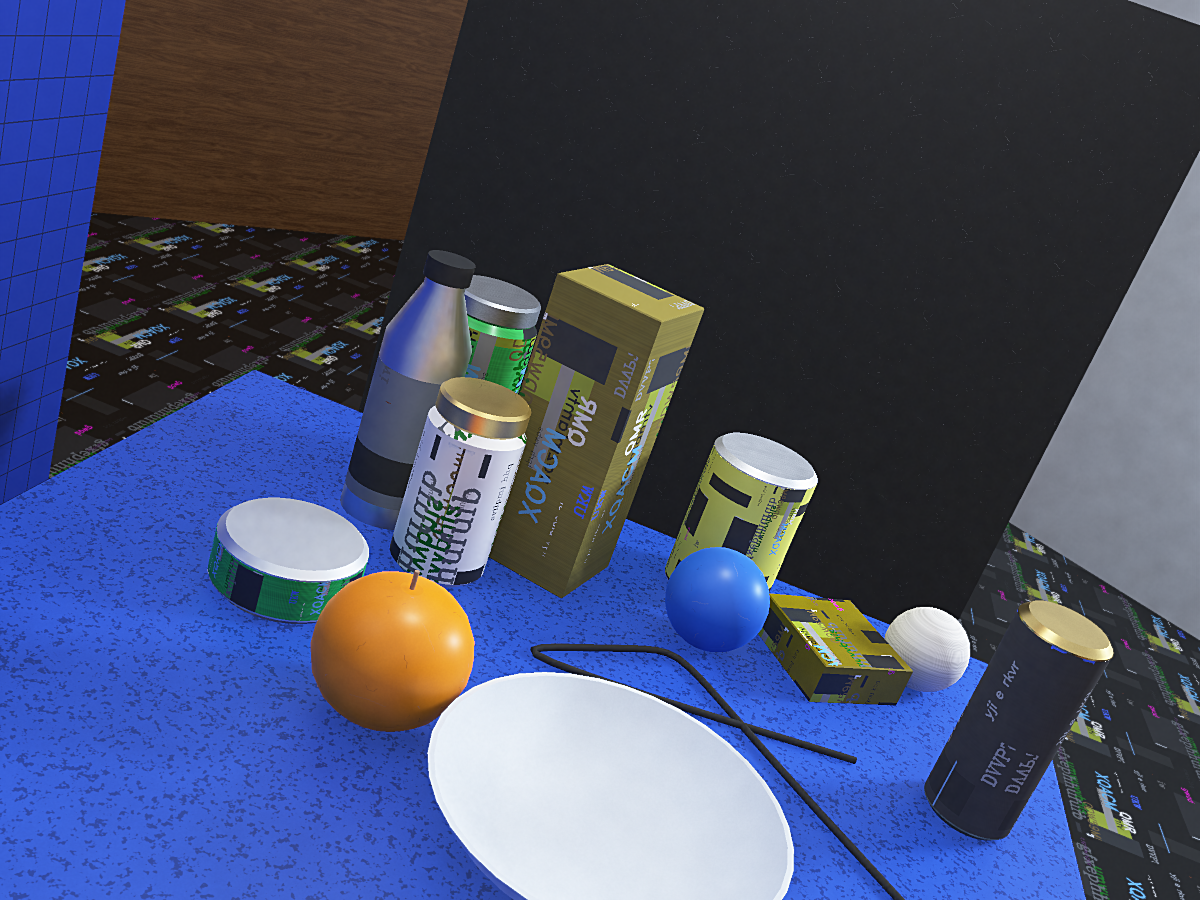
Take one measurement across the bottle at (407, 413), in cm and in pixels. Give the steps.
Real size ≈ 18.4 cm
Edge pixels: (375, 526), (453, 253)
Apparent size = √((453 - 375)² + (526 - 253)²) = 284 px
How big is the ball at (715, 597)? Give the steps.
Real size ≈ 6.5 cm
Edge pixels: (680, 562), (754, 636)
Apparent size = √((754 - 680)² + (636 - 562)²) = 105 px
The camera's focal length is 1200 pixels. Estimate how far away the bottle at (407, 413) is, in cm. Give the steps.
Depth = focal length × real size / apparent size = 1200 × 18.4 / 284 = 77.7 cm
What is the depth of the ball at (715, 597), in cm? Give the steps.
Depth = focal length × real size / apparent size = 1200 × 6.5 / 105 = 74.3 cm
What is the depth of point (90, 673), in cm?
56.9
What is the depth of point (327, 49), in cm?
424.8
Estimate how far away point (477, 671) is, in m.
0.672
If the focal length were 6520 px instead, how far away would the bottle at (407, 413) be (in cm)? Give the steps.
Depth = focal length × real size / apparent size = 6520 × 18.4 / 284 = 422.4 cm
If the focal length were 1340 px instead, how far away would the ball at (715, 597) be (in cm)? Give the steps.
Depth = focal length × real size / apparent size = 1340 × 6.5 / 105 = 83.0 cm
